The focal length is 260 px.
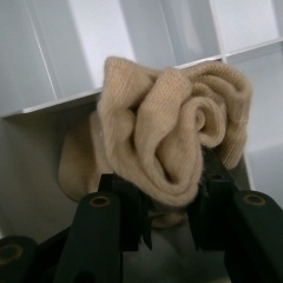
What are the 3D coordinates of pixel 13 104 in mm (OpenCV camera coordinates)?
(-69, -20, 137)

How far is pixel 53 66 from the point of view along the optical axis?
13.5 centimetres

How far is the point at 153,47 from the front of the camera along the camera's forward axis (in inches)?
5.42

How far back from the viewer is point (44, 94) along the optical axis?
13.7 cm

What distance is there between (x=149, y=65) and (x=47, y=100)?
0.058m

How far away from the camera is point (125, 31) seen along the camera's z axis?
13.5 centimetres

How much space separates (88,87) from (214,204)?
0.308 ft

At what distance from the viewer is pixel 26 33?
0.434ft

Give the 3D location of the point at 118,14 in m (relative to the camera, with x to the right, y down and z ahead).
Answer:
(-0.012, -0.066, 0.134)

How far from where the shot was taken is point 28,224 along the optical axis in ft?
0.482

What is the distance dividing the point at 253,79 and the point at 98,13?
9.2 centimetres

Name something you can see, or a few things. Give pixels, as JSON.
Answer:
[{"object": "rolled beige sock", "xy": [172, 138]}]

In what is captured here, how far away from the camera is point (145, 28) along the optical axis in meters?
0.136

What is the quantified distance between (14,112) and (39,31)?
45mm

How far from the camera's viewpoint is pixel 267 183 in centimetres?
15.4
